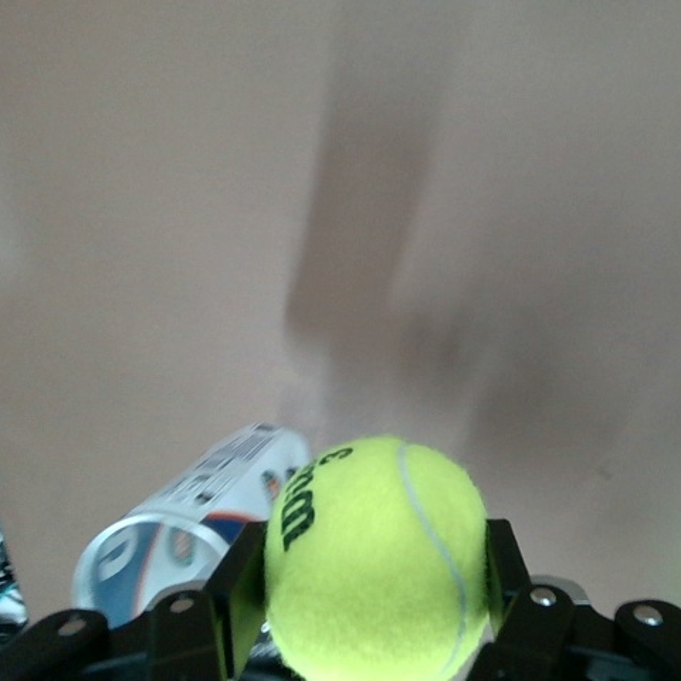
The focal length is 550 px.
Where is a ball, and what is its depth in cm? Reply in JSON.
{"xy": [376, 596], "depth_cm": 12.2}
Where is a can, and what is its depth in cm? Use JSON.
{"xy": [197, 500], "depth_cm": 25.0}
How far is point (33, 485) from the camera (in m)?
0.66
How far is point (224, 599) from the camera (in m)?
0.12
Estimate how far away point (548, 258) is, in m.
0.43
